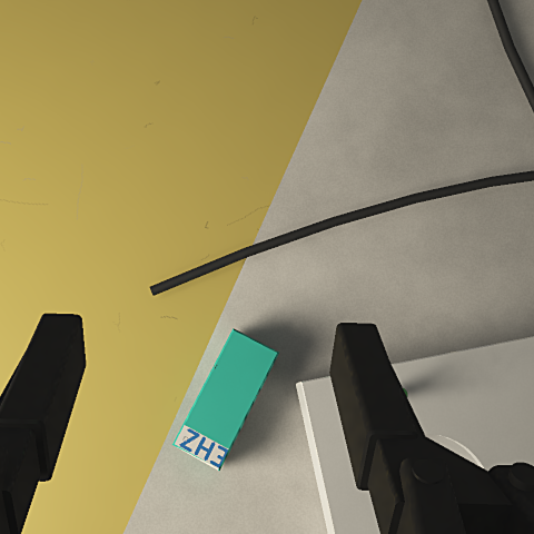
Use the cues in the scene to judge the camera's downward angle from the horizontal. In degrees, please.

77°

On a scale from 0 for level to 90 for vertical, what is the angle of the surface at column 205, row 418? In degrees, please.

0°

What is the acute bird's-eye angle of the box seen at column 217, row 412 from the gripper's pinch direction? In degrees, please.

64°

